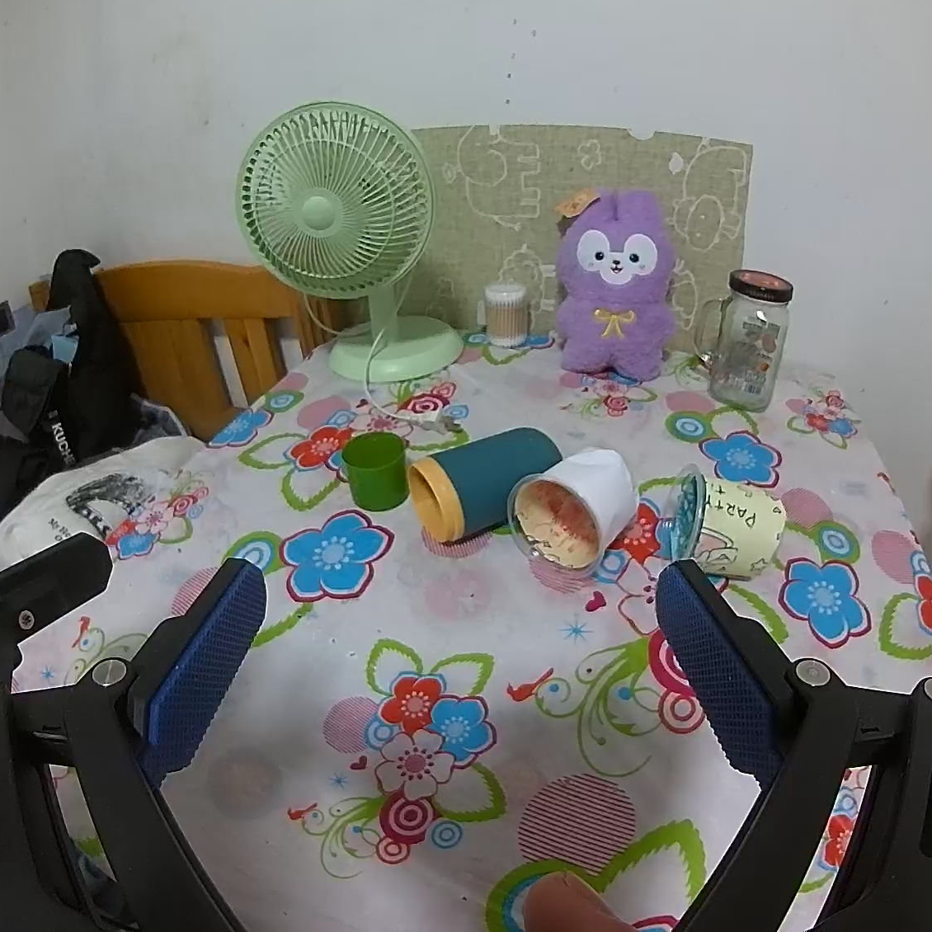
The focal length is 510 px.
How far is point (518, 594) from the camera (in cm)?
32.8
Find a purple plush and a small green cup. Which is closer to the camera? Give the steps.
Purple plush: pixel (617, 256), depth ≈ 53.0 cm
Small green cup: pixel (374, 457), depth ≈ 42.1 cm
Depths: 42.1 < 53.0
Answer: small green cup
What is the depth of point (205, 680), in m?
0.078
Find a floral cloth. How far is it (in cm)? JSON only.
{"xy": [433, 728], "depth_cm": 24.8}
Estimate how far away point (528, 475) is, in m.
0.337
